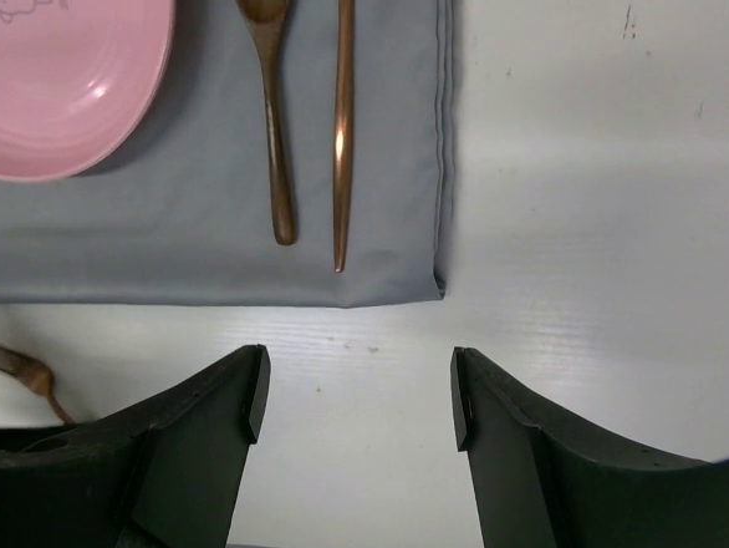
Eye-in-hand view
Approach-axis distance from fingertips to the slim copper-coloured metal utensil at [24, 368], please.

Approximately 9.2 centimeters.

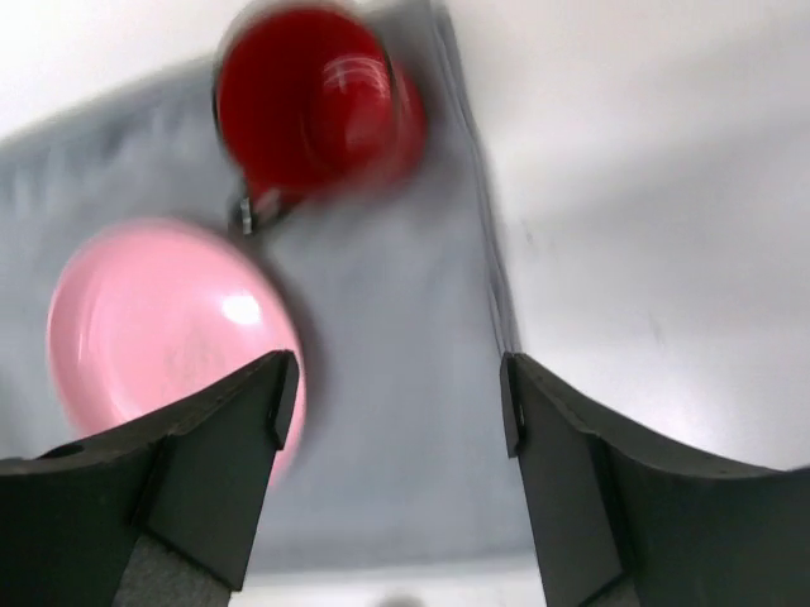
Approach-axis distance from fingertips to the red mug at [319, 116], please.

Approximately 18.6 centimeters.

